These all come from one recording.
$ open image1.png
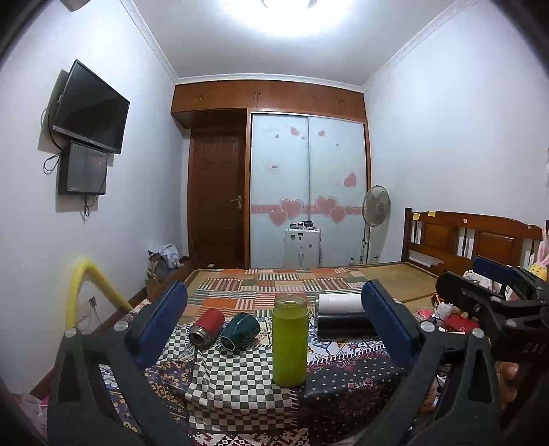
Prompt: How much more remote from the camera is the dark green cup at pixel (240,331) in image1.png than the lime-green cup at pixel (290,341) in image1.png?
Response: About 0.12 meters.

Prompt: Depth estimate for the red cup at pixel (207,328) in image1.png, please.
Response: About 0.42 meters.

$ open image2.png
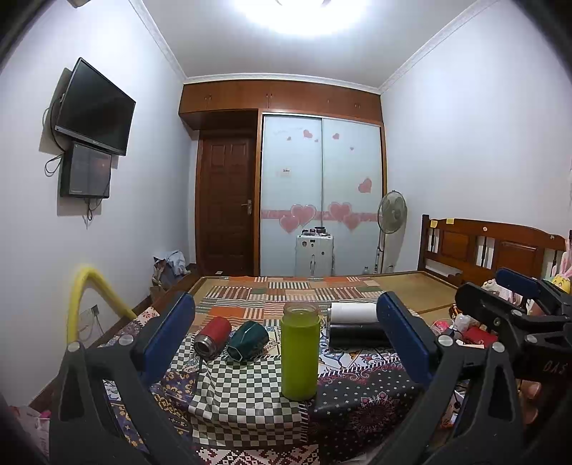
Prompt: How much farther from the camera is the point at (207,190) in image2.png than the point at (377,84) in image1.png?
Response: 0.93 meters.

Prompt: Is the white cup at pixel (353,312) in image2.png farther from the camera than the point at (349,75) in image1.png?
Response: No.

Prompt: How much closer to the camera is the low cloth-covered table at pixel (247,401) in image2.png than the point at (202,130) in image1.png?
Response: 2.54 meters.

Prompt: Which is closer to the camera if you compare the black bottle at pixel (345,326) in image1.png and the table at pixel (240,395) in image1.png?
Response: The table.

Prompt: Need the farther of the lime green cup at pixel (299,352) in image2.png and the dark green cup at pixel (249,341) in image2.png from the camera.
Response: The dark green cup.

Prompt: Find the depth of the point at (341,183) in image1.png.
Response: About 2.42 meters.

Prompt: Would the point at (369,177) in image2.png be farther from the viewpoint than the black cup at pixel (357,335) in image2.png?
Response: Yes.

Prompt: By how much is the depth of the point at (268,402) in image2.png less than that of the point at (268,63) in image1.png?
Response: 1.65 meters.

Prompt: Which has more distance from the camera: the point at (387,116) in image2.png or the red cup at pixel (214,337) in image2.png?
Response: The point at (387,116) in image2.png.

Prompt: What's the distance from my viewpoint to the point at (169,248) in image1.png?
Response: About 1.97 meters.

